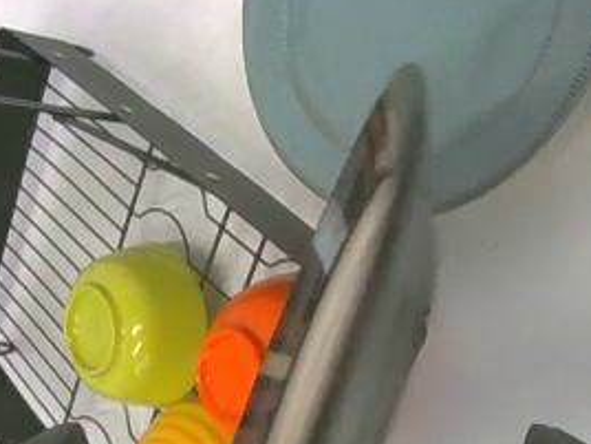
**Question:** Depth reading at the surface at (x=587, y=385)?
A) 738 mm B) 395 mm C) 212 mm
**Answer:** B)

**Question:** What's the distance between the surface at (x=466, y=186) and the surface at (x=237, y=78)?
A) 216 mm B) 439 mm C) 893 mm D) 107 mm
**Answer:** A)

**Question:** I want the one farther from the camera, the surface at (x=80, y=197) or the surface at (x=89, y=352).
A) the surface at (x=80, y=197) B) the surface at (x=89, y=352)
**Answer:** A)

**Question:** what is distance of the surface at (x=237, y=78) to the camera
A) 1049 mm B) 1931 mm C) 3553 mm D) 570 mm
**Answer:** D)

**Question:** Depth to the surface at (x=323, y=40), please.
A) 280 mm B) 163 mm C) 480 mm D) 95 mm
**Answer:** C)

**Question:** Depth to the surface at (x=402, y=27), please.
A) 448 mm B) 948 mm C) 2005 mm
**Answer:** A)

**Question:** I'd like the distance from the camera to the surface at (x=466, y=186).
A) 812 mm B) 404 mm
**Answer:** B)

**Question:** how far apart the surface at (x=89, y=352) and the surface at (x=323, y=40)
A) 244 mm B) 118 mm
**Answer:** A)

